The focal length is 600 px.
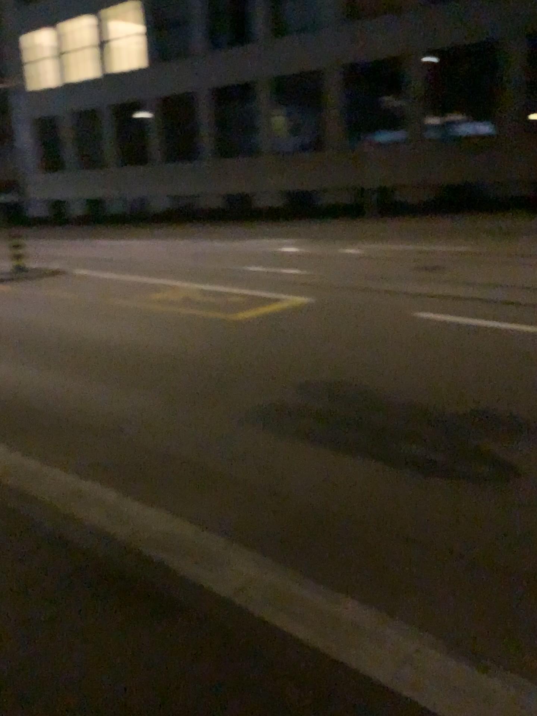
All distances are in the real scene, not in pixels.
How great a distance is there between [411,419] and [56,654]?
106 inches

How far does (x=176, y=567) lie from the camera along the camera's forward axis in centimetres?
259

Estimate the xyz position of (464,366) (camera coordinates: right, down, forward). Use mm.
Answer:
(1571, 130, 4793)

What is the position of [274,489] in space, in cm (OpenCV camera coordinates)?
(4, 80, 343)

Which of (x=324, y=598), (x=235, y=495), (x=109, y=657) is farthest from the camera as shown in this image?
(x=235, y=495)

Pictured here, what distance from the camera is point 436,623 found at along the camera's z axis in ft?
7.57

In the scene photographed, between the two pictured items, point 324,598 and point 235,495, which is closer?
point 324,598

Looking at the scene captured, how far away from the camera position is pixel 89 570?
259cm

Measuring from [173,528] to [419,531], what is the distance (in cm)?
119

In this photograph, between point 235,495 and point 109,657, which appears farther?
point 235,495

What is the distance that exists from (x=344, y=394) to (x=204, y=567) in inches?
88.2

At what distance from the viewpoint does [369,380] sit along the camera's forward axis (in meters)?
4.71

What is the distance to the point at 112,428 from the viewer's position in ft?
14.5

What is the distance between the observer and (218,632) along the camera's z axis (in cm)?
223

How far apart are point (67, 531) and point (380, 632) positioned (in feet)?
5.14

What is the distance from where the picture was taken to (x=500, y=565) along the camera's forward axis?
2.72m

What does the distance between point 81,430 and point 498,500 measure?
2.83 meters

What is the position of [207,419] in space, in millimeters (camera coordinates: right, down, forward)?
(-452, 521, 4508)

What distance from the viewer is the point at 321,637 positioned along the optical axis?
7.10 feet

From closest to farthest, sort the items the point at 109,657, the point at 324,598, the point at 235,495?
1. the point at 109,657
2. the point at 324,598
3. the point at 235,495

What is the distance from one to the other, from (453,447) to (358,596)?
1.43 metres

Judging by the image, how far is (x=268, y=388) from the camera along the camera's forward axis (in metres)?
4.80
